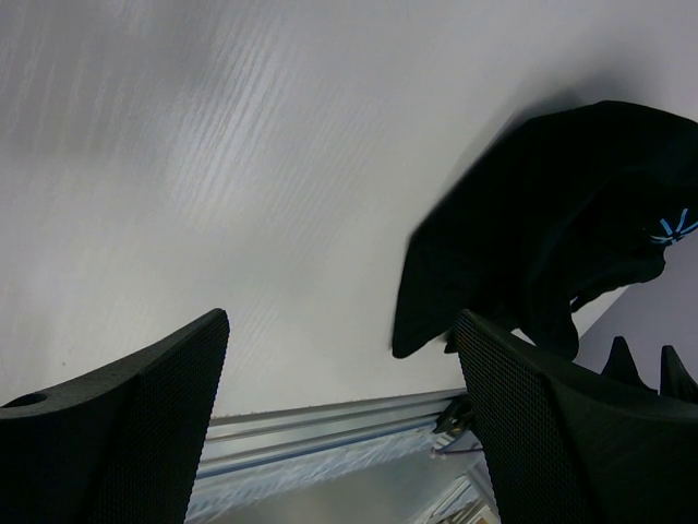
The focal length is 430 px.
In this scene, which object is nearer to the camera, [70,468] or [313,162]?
[70,468]

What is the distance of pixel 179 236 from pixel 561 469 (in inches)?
6.85

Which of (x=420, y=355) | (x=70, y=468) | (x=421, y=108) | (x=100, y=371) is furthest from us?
(x=420, y=355)

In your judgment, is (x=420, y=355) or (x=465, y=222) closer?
(x=465, y=222)

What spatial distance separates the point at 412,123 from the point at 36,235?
0.590 ft

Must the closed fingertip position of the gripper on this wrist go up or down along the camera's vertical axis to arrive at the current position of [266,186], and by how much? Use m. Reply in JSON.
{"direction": "up", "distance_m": 0.056}

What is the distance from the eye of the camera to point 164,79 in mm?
153

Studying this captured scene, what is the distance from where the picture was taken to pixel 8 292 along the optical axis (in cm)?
17.0

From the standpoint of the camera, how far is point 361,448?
0.485m

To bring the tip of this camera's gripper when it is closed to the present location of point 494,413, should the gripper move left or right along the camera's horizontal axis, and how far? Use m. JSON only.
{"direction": "right", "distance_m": 0.041}

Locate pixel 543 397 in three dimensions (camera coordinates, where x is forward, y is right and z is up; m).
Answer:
(0.083, 0.038, -0.026)

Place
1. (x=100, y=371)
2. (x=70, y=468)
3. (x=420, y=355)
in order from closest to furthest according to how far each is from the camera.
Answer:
1. (x=70, y=468)
2. (x=100, y=371)
3. (x=420, y=355)

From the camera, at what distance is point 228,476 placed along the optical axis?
361 millimetres

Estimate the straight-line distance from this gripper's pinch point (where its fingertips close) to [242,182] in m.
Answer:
0.086

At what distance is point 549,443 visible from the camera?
0.081m

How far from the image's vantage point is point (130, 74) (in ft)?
0.480

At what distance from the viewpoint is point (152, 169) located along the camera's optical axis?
170 millimetres

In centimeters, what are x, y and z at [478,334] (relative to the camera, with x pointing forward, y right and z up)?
(12.4, 3.7, -2.0)

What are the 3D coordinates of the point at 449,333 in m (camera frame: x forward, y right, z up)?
(0.423, 0.099, -0.068)

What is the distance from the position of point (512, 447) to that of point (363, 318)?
227mm

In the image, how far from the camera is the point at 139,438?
0.270ft

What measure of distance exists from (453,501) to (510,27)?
1.121 m

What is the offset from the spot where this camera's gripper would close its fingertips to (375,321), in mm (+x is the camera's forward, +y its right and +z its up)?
(187, 23, -26)

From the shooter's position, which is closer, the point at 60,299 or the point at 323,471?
the point at 60,299

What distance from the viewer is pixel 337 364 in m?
0.347

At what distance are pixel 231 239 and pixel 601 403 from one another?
0.179m
